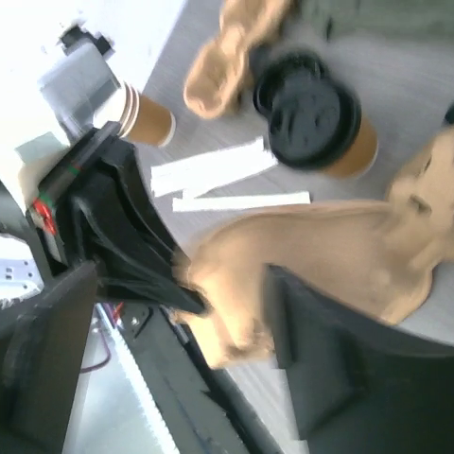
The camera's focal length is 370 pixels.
What's the left-right separation from the fingertips to the black lid at x=315, y=118? A rough figure will do.
Roughly 11 cm right.
Horizontal alignment with the tan pulp cup carrier at x=250, y=23 requires moving which way, left or right?
Easy: right.
Is the black lid at x=315, y=118 still farther away than 40 cm along the line the tool tip is pointing?
no
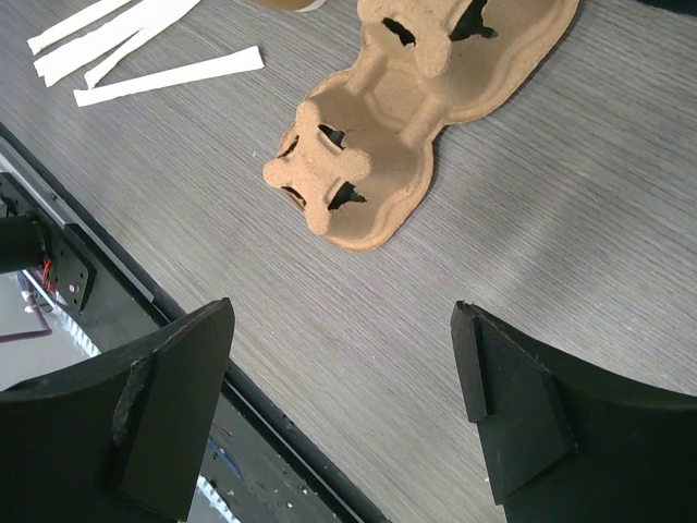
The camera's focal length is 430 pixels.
What's the left-right separation from the fingertips to the tan pulp cup carrier at x=439, y=62? A rough figure will do.
Roughly 4 cm right.
Is the tan pulp cup carrier at x=439, y=62 still farther away than 8 cm along the line the tool tip is pointing?
yes
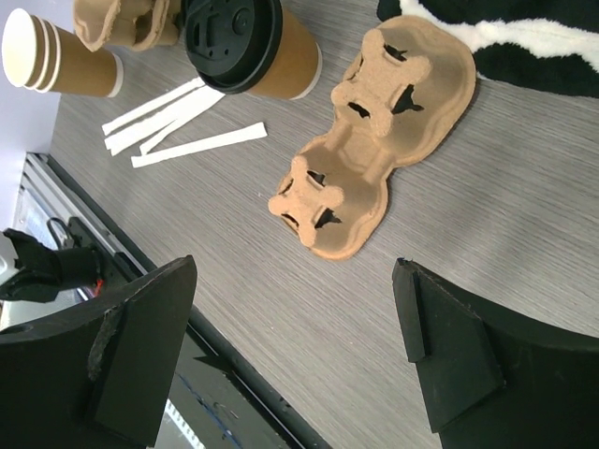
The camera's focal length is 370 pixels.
What's the left-right separation from the fingertips to the tan pulp cup carrier at x=406, y=89? A rough figure will do.
Roughly 7 cm right.
Is the black lid at x=231, y=35 still farther away than 40 cm along the line the tool tip is pointing?
no
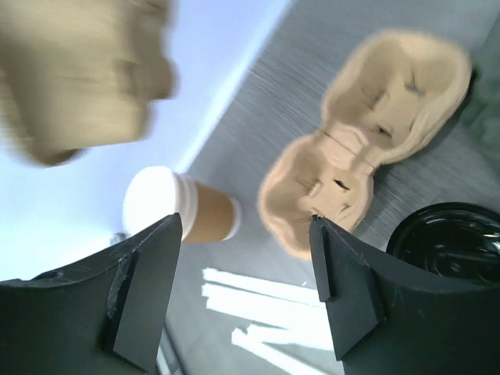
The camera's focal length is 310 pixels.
What's the left-right separation from the fingertips to the black round lid at x=450, y=240? A rough figure will do.
Roughly 15 cm right.
Is the black round lid at x=450, y=240 still farther away than 7 cm along the line the tool tip is pointing?
no
